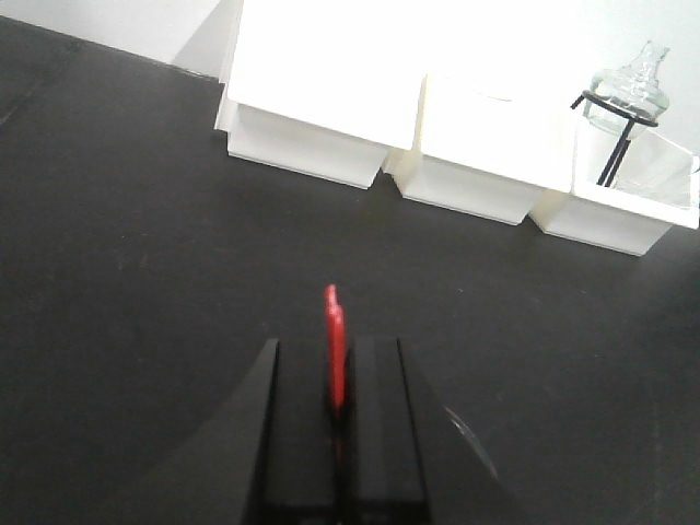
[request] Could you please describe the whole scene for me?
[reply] A dark gripper holds a thin red object above a black surface. Along the back is a row of white containers, and a clear glass vessel in a dark stand is at the upper right.
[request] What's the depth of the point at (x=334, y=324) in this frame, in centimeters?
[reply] around 10.5 cm
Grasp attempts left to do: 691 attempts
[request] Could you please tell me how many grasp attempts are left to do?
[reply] There are 691 grasp attempts left to do.
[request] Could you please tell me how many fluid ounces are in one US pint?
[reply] There are 16 US fluid ounces in one US pint.
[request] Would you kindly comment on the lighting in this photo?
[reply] The lighting is uneven, with the white containers at the back looking very bright and washed out while the foreground is dark.
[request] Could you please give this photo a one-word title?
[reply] Tabletop
